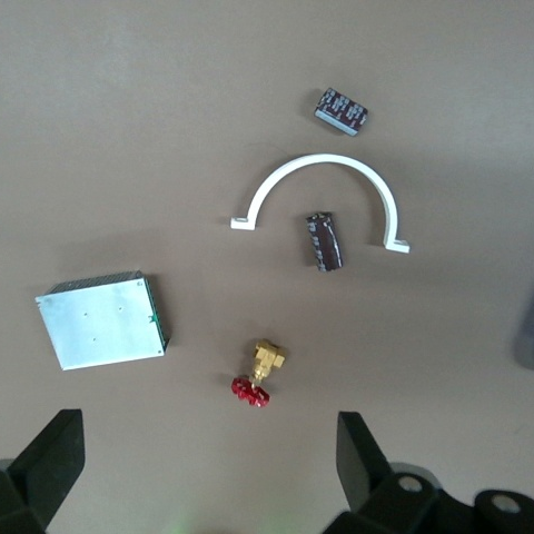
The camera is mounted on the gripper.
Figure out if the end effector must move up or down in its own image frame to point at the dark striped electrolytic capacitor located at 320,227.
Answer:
up
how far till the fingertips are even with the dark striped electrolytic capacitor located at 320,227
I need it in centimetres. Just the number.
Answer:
31.1
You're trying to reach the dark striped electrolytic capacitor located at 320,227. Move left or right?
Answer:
right
